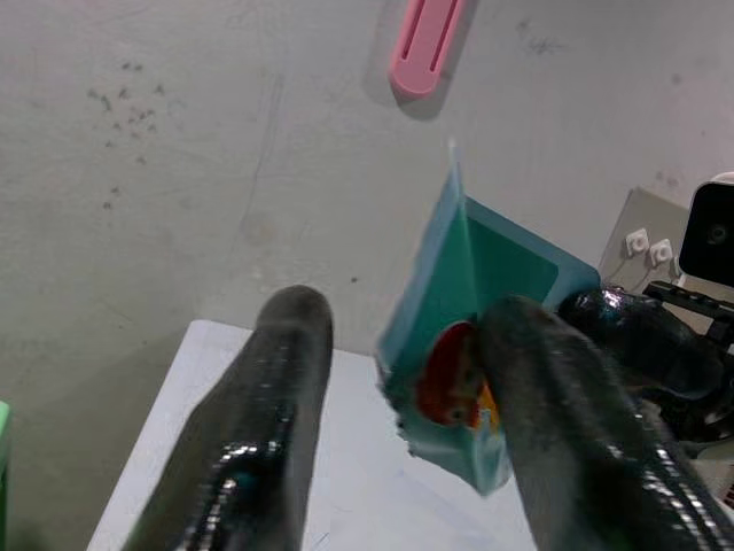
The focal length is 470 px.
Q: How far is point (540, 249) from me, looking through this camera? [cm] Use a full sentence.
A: From where the picture was taken, point (540, 249) is about 13.3 centimetres away.
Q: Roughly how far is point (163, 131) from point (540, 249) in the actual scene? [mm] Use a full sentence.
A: The 3D distance between point (163, 131) and point (540, 249) comes to 620 millimetres.
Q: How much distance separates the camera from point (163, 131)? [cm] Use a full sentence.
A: Point (163, 131) sits 62.5 centimetres from the camera.
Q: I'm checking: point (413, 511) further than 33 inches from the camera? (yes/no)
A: no
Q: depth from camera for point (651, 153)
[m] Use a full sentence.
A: The z-distance from the camera to point (651, 153) is 0.849 metres.
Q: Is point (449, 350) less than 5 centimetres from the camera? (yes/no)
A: no
